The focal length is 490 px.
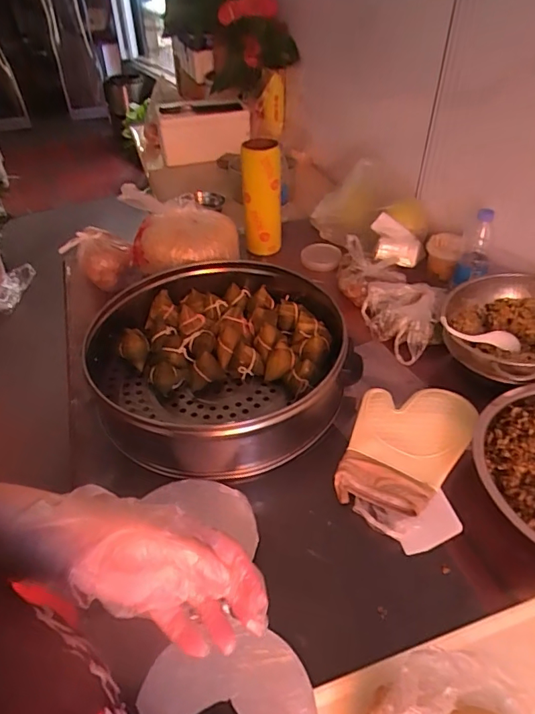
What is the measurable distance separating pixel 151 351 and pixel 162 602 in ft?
2.13

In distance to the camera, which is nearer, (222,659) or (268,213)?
(222,659)

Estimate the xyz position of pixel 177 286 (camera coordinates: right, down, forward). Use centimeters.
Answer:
(-19.1, -14.9, 104.9)

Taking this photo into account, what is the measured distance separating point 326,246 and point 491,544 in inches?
32.68

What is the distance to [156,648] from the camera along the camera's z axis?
1.882 ft

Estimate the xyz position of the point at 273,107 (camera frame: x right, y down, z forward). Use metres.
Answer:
(0.022, -0.954, 1.879)

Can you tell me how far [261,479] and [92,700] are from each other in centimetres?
51.2

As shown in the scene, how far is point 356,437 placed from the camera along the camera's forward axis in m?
0.79

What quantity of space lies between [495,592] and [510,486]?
0.14 metres

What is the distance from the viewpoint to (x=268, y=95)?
1836mm

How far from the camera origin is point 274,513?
72.7 cm

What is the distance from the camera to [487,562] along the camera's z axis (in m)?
0.66

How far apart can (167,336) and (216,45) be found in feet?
5.45

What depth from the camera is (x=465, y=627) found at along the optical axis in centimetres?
59.3

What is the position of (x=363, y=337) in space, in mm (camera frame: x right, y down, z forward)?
(202, -40, 1031)

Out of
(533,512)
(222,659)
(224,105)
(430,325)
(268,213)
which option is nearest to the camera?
(222,659)

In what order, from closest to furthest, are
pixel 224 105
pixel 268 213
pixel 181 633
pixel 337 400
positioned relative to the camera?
pixel 181 633 → pixel 337 400 → pixel 268 213 → pixel 224 105

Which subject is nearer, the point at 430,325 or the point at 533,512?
the point at 533,512

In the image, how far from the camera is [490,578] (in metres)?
0.64

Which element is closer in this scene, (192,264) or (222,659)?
(222,659)

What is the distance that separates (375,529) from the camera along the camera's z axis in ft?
2.26

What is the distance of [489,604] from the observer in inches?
24.22

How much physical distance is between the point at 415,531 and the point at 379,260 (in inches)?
25.00
